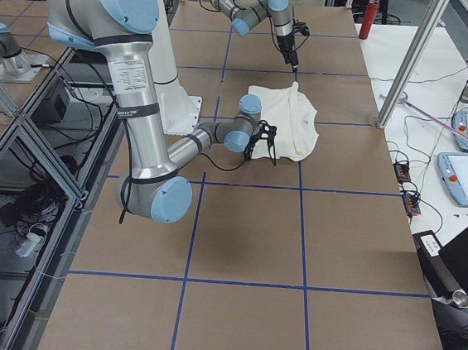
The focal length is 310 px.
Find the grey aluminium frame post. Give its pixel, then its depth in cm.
(407, 71), 118.5 cm
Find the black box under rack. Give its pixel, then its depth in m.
(51, 109), 2.411 m
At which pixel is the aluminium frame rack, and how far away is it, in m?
(58, 127), 2.452 m
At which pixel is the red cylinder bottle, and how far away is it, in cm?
(371, 12), 196.1 cm
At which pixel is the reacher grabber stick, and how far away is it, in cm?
(404, 99), 169.3 cm
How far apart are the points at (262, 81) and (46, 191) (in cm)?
158.7
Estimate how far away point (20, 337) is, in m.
1.692
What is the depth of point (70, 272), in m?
1.030
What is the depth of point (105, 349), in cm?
89.9
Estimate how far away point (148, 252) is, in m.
1.073
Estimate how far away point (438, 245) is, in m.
1.127
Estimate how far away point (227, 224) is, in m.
1.138
